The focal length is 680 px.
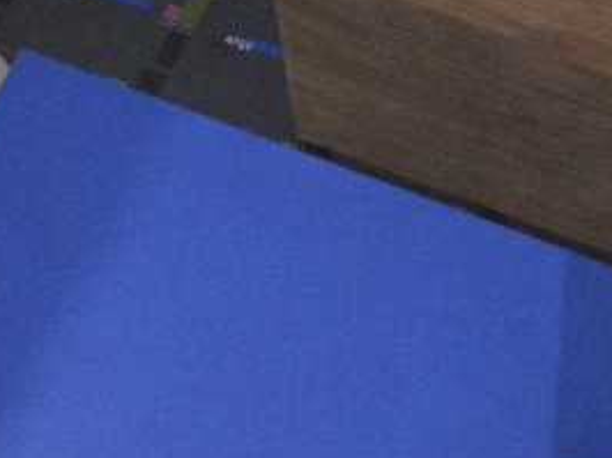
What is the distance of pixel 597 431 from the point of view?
0.383 metres

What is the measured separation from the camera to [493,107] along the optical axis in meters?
0.953

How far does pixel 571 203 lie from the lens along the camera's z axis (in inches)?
43.12

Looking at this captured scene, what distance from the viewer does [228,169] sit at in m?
0.460

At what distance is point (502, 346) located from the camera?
40.5 cm

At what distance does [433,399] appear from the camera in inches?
15.63

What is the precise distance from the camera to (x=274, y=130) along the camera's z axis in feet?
4.337
